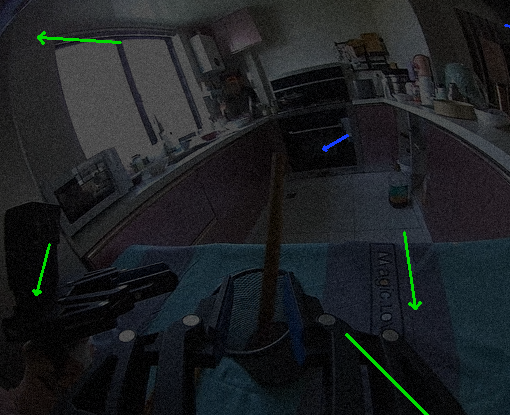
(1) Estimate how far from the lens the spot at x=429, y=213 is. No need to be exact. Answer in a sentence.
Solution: From where the picture was taken, the spot at x=429, y=213 is about 969 millimeters away.
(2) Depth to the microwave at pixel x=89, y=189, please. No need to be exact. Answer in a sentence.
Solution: Seen from the camera, the microwave at pixel x=89, y=189 lies at a depth of 730 millimeters.
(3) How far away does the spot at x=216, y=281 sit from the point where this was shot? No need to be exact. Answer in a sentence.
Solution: The spot at x=216, y=281 lies at roughly 318 millimeters from the camera.
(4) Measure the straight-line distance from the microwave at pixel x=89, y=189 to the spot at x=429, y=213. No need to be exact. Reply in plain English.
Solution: Straight-line distance, the microwave at pixel x=89, y=189 to the spot at x=429, y=213: 1787 millimeters.
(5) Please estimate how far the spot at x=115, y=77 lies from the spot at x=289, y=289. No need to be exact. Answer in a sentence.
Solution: The distance from the spot at x=115, y=77 to the spot at x=289, y=289 is 2055 millimeters.
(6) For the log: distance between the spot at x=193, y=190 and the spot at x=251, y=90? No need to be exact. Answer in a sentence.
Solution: The 3D distance between the spot at x=193, y=190 and the spot at x=251, y=90 comes to 2048 millimeters.
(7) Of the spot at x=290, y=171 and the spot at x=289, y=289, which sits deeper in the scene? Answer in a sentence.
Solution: Depth comparison of the spot at x=290, y=171 and the spot at x=289, y=289: the farther is the spot at x=290, y=171.
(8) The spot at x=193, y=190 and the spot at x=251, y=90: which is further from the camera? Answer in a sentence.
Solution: Of the spot at x=193, y=190 and the spot at x=251, y=90, the one with the larger depth is the spot at x=251, y=90.
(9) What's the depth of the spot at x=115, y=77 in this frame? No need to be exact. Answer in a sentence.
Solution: Seen from the camera, the spot at x=115, y=77 lies at a depth of 1282 millimeters.
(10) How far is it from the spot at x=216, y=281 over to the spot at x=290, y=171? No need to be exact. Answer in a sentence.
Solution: The 3D distance between the spot at x=216, y=281 and the spot at x=290, y=171 comes to 2245 millimeters.
